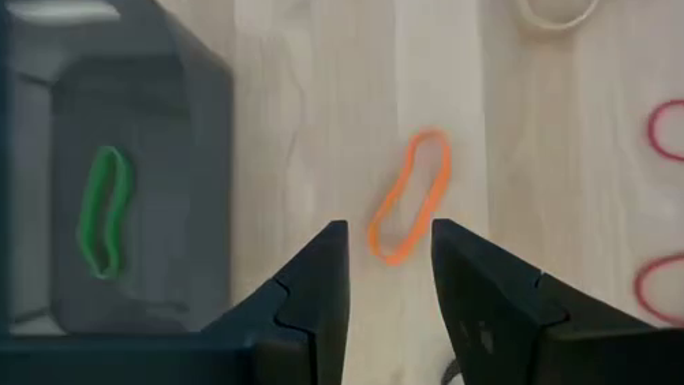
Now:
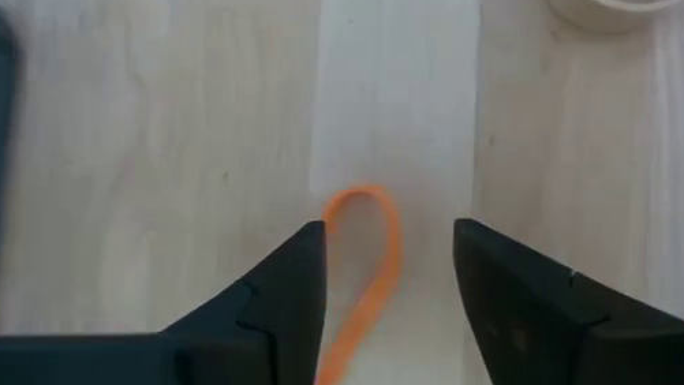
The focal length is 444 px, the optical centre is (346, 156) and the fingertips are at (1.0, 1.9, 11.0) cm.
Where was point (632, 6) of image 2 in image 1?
[558, 25]
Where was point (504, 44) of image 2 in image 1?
[494, 52]
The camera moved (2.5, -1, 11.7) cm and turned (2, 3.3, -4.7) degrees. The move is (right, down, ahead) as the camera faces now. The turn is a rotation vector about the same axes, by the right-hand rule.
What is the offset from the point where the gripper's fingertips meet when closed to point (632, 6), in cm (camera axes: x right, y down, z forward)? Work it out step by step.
Same point in image 1: (558, 25)
Lens distortion: small
Without the rotation = (558, 25) rotated by (-2, -3.3, 4.7) degrees = (535, 61)
Parallax in x = 535 - 632 = -97 px
Pixels from centre = 535 - 346 = 189 px
Depth = (focal length · move right - pixels from centre · move ahead) / parallax = (444 · 2.5 - 189 · 11.7) / (-97) = (1110 - 2211.3) / (-97) = -1101.3 / (-97) = 11.4 cm
Right of the camera = (x - centre x) · depth / focal length = (632 - 346) · 11.4 / 444 = 7.3 cm
Down from the camera = (y - centre y) · depth / focal length = (6 - 156) · 11.4 / 444 = -3.9 cm
Offset = (right, down, depth) - fingertips = (7.3, -3.9, 11.4) - (1.0, 1.9, 11.0) = (6.3, -5.8, 0.4) cm
Would closing now pinch that exact spot? no
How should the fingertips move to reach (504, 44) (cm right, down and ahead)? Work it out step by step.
Same point in image 1: (494, 52)
Lens distortion: small
Without the rotation = (494, 52) rotated by (-2, -3.3, 4.7) degrees = (472, 81)
Parallax in y = 81 - 44 = 37 px
Pixels from centre = 81 - 156 = -75 px
Depth = (focal length · move down - pixels from centre · move ahead) / parallax = (444 · (-1) - (-75) · 11.7) / 37 = (-444 - (-877.5)) / 37 = 433.5 / 37 = 11.7 cm
Right of the camera = (x - centre x) · depth / focal length = (504 - 346) · 11.7 / 444 = 4.2 cm
Down from the camera = (y - centre y) · depth / focal length = (44 - 156) · 11.7 / 444 = -3.0 cm
Offset = (right, down, depth) - fingertips = (4.2, -3.0, 11.7) - (1.0, 1.9, 11.0) = (3.2, -4.9, 0.7) cm
Would closing now pinch that exact spot? no
